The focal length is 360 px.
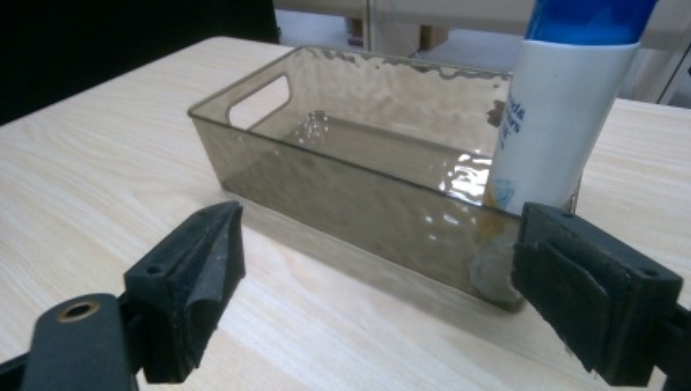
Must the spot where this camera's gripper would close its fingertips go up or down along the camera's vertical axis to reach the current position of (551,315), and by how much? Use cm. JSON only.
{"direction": "down", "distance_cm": 2.2}

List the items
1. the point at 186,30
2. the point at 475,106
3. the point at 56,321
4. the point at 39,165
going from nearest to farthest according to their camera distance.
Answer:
the point at 56,321 < the point at 475,106 < the point at 39,165 < the point at 186,30

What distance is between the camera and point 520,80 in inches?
5.49

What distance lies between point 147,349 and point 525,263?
0.090 metres

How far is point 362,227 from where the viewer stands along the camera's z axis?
234 mm

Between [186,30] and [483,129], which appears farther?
[186,30]

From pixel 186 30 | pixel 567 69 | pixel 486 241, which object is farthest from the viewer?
pixel 186 30

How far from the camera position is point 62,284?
254mm

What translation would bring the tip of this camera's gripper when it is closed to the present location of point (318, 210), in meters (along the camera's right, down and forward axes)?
(-0.027, 0.005, 0.139)

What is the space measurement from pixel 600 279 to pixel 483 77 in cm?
25.5

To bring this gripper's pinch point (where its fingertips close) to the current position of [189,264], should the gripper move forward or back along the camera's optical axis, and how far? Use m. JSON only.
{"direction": "back", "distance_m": 0.043}

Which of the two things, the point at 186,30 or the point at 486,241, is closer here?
the point at 486,241

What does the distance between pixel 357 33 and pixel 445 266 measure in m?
2.233

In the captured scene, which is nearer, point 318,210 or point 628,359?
point 628,359

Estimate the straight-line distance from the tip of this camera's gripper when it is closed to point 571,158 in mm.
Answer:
88

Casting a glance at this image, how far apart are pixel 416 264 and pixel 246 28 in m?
1.394

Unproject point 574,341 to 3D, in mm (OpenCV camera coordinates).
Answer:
(50, 32, 77)

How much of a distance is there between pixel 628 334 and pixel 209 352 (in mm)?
205

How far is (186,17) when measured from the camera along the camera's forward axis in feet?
4.159

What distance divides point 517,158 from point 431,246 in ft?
0.252

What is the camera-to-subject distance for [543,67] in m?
0.126

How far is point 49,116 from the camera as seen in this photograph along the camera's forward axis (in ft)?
1.513

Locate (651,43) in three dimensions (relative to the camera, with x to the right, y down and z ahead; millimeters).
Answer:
(978, -486, 1126)

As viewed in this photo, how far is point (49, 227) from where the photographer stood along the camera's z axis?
300mm

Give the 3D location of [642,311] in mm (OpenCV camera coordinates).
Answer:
(54, 21, 63)

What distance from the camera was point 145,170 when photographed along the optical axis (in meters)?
0.352

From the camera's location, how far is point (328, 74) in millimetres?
363
